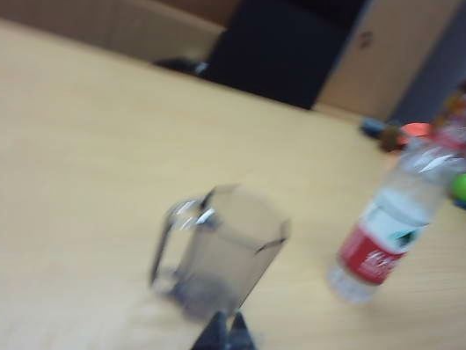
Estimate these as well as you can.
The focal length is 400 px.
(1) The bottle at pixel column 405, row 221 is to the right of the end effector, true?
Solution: Yep
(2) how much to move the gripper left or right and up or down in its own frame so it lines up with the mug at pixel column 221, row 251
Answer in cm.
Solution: 3.1 centimeters left; 13.8 centimeters down
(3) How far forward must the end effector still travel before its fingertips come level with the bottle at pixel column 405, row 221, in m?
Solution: 0.283 meters
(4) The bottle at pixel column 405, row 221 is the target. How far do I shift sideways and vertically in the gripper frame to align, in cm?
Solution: 15.4 centimeters right; 17.7 centimeters down
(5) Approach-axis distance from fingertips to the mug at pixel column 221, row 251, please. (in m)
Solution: 0.187 meters
